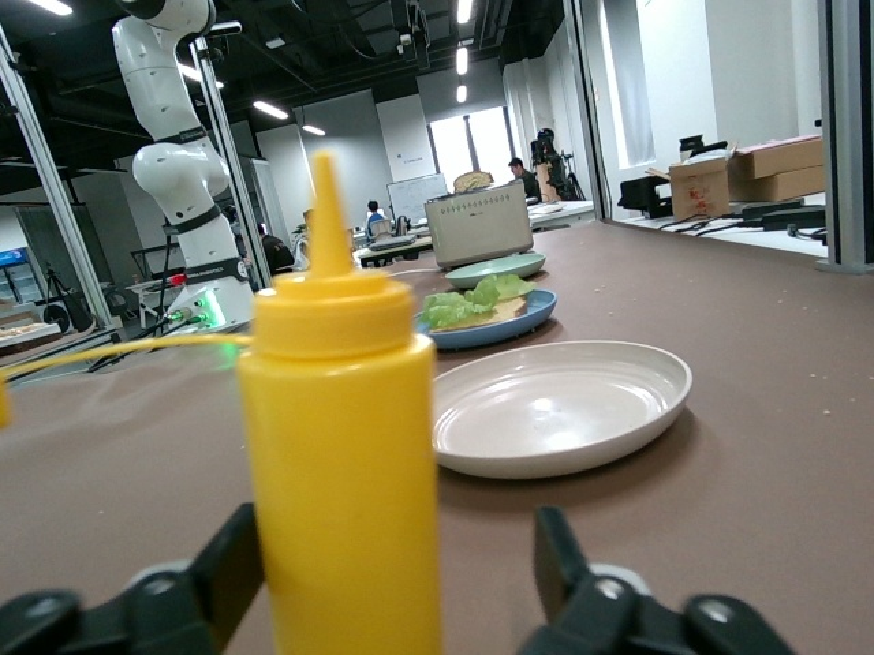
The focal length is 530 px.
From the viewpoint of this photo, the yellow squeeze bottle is 101 mm away.
